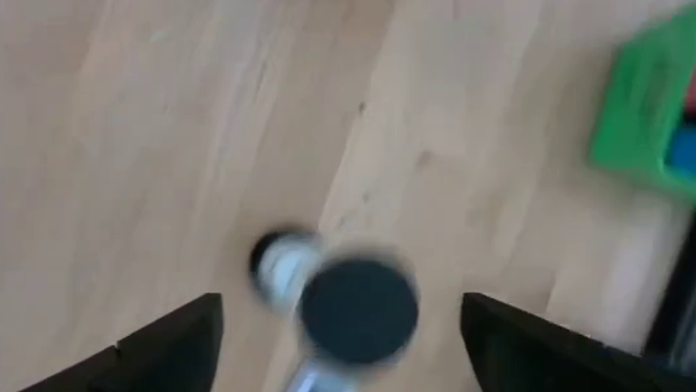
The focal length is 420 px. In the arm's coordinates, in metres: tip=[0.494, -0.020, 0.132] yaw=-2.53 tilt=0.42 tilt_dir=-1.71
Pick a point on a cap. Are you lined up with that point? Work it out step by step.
Cap: pixel (359, 310)
Spot straight below the gripper: (249, 258)
Error right in the picture: about 0.021 m
Error up in the picture: about -0.009 m
Picture right, in the arm's axes = (cos(yaw), sin(yaw)) = (cos(-2.53), sin(-2.53)) = (-0.819, -0.574)
Picture up, in the arm's axes = (-sin(yaw), cos(yaw)) = (0.574, -0.819)
Move = error right * picture right + error up * picture up = 0.021 * (-0.819, -0.574) + (-0.009) * (0.574, -0.819) = (-0.022, -0.005) m
New position = tip + move = (0.494, -0.020) + (-0.022, -0.005) = (0.472, -0.025) m
Length of the move = sqrt((-0.022)^2 + (-0.005)^2) = 0.023 m
Lined up (within 0.02 m)? 0.023 >= 0.02, so no
